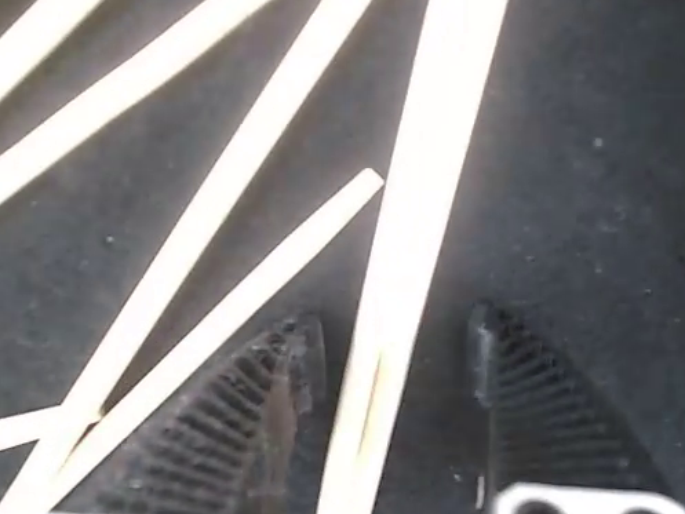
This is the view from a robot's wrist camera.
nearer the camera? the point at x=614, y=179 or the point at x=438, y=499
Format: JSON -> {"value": "point at x=614, y=179"}
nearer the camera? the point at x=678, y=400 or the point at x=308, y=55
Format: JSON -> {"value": "point at x=308, y=55"}
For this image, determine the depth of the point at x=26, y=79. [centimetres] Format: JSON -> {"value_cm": 11.0}
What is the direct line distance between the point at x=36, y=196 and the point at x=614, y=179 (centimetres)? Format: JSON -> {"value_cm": 10.7}
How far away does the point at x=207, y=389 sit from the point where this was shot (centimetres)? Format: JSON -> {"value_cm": 10.8}
